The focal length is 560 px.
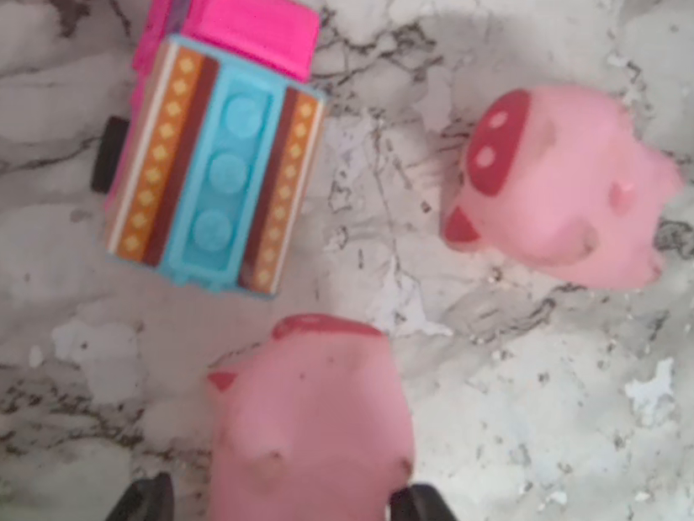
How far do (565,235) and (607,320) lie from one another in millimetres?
47

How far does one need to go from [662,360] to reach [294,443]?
0.102m

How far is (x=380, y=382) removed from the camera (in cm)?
9.4

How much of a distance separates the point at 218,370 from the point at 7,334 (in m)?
0.039

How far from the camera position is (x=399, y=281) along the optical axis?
0.402 feet

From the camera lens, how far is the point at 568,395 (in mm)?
141

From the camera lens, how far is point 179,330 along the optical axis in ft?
0.351

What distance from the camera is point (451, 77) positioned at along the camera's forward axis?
0.400ft

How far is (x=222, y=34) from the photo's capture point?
0.250 feet

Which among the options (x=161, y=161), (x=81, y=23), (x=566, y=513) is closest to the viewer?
(x=161, y=161)

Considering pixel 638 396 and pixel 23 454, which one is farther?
pixel 638 396

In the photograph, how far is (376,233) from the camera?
0.120 m

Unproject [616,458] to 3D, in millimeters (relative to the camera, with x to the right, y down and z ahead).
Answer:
(61, 42, 148)

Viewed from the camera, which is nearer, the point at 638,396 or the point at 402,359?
the point at 402,359

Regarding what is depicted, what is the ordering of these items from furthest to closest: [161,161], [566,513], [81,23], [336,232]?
[566,513], [336,232], [81,23], [161,161]

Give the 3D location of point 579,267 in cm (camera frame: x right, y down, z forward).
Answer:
(4.1, 0.0, 10.9)

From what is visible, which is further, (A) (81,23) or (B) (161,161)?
(A) (81,23)

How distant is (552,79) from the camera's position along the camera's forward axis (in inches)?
5.16

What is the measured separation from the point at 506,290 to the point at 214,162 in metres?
0.080

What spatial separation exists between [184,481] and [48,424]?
0.027m

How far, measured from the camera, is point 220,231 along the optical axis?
7.7 centimetres

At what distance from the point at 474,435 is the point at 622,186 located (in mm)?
59

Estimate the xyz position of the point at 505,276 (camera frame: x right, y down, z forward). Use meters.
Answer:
(0.034, 0.002, 0.132)
